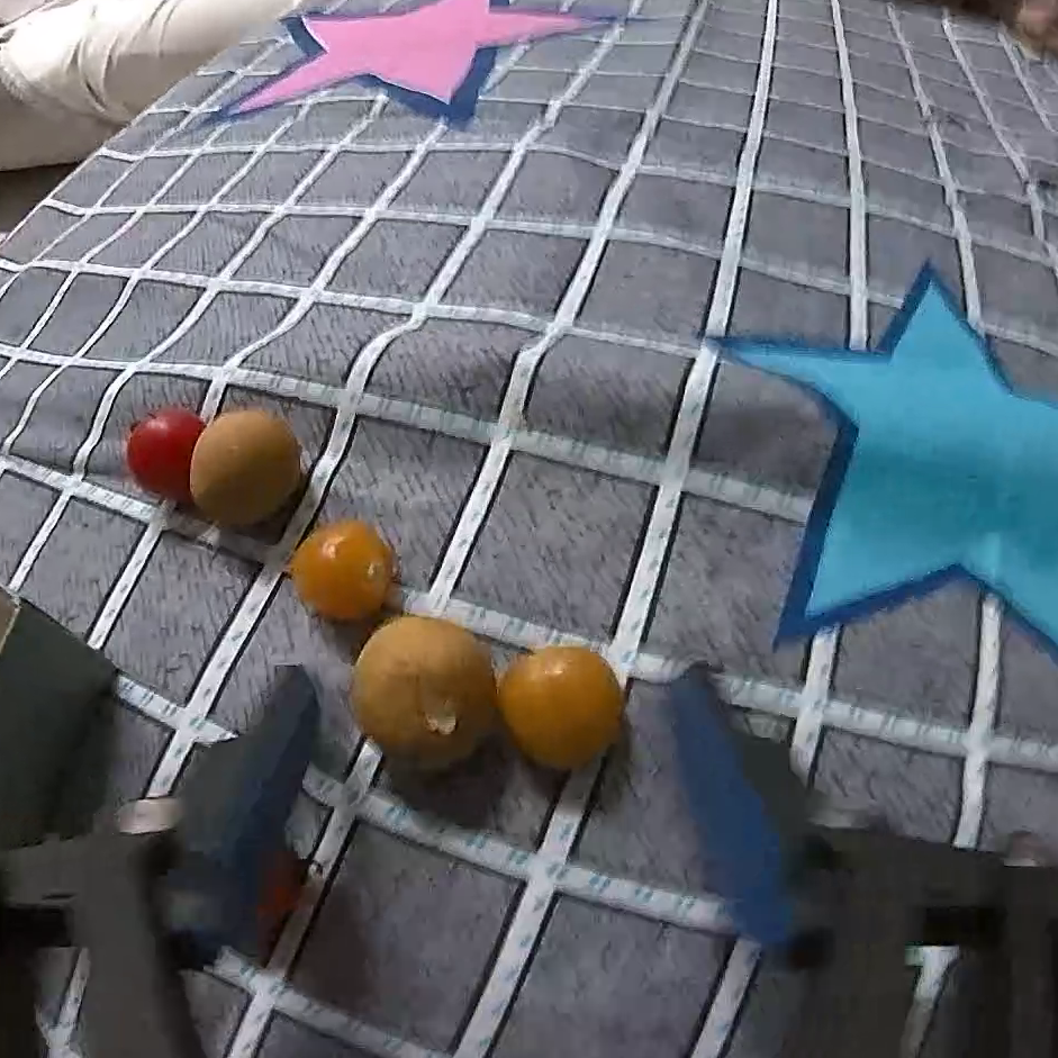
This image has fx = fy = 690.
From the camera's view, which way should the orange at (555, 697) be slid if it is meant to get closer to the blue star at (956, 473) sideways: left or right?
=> right
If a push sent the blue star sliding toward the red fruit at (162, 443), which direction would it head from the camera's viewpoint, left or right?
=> left
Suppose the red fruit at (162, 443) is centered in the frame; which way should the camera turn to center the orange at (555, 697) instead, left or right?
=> right
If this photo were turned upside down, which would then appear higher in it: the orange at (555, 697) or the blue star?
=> the orange
